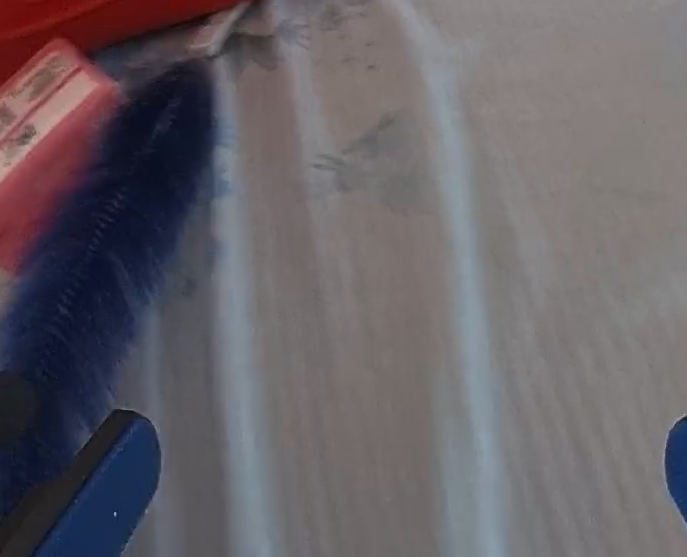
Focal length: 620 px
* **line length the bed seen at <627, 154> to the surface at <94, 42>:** 321 mm
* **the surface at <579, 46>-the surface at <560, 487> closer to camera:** the surface at <560, 487>
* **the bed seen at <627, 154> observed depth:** 241 mm
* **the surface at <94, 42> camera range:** 354 mm
